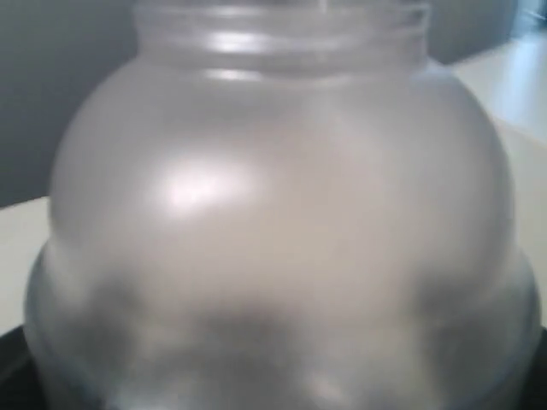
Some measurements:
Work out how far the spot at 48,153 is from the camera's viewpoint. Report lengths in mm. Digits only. 836
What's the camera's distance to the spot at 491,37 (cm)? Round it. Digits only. 138
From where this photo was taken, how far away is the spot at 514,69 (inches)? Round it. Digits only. 41
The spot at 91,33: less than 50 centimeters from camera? nope
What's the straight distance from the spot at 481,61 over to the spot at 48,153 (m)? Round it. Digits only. 1.04
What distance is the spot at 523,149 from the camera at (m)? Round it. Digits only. 0.72
